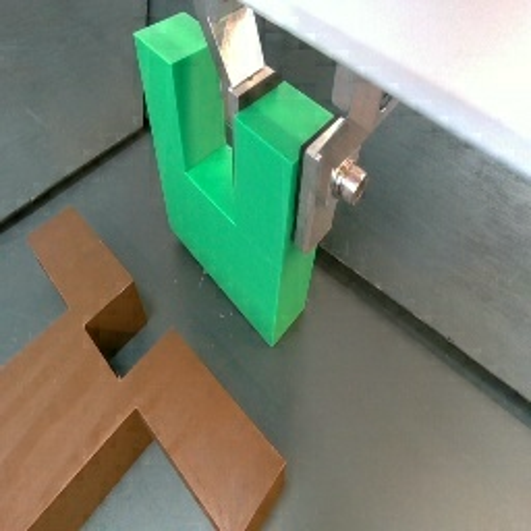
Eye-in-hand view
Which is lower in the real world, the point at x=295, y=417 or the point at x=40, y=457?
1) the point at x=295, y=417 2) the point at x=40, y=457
1
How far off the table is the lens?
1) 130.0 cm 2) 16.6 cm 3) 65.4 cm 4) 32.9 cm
2
